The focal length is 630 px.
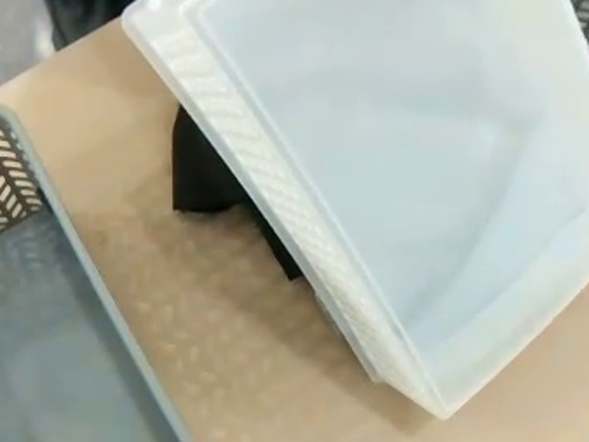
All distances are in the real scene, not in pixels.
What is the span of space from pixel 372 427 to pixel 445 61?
0.779 ft

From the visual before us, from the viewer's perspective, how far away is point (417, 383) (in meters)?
0.34

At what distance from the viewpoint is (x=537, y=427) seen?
1.346 feet

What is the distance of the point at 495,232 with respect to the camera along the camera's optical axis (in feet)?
1.19

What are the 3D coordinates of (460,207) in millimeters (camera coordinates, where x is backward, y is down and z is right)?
(-351, -9, 95)

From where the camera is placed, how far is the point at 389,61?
314 mm

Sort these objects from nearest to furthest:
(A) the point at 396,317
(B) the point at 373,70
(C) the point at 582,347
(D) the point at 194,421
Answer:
(B) the point at 373,70 → (A) the point at 396,317 → (D) the point at 194,421 → (C) the point at 582,347

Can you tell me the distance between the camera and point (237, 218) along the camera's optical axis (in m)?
0.47

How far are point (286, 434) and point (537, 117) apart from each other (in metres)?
0.26

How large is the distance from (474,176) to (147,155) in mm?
261

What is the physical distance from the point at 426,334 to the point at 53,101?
1.201ft

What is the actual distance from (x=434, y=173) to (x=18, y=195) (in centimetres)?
29.1

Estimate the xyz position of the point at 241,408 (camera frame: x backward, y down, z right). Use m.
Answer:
(-0.410, 0.125, -0.034)

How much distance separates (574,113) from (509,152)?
5.5cm

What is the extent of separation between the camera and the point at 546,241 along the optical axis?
37.6 centimetres

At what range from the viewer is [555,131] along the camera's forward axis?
36.4 centimetres

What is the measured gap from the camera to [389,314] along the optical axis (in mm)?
332

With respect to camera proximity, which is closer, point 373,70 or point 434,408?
point 373,70

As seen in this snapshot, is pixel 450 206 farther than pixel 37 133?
No

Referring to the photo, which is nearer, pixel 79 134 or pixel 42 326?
pixel 42 326

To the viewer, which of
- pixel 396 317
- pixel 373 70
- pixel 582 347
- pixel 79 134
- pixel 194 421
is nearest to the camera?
pixel 373 70

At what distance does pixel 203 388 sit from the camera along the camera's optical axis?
1.360 feet

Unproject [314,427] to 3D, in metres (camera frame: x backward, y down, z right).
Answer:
(-0.406, 0.136, 0.016)
